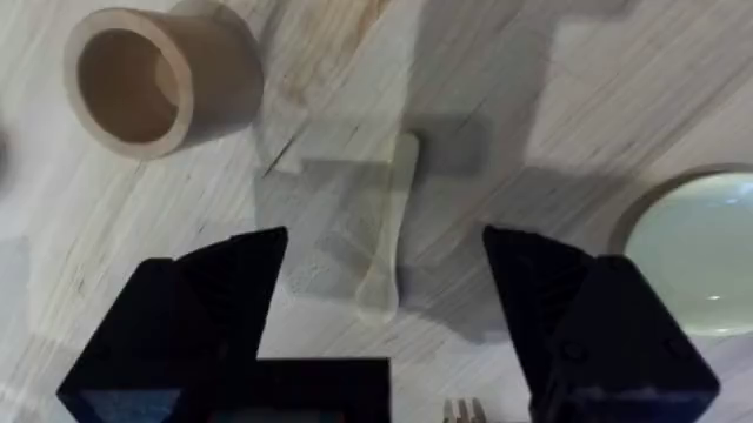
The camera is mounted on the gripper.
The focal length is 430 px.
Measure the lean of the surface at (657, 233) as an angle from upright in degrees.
75 deg

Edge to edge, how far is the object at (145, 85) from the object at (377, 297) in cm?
7.0cm

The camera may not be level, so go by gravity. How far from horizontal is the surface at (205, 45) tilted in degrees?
87 deg

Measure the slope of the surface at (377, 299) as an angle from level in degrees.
7 deg

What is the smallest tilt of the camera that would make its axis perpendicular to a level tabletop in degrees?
23 deg

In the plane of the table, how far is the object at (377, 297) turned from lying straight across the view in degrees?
85 deg

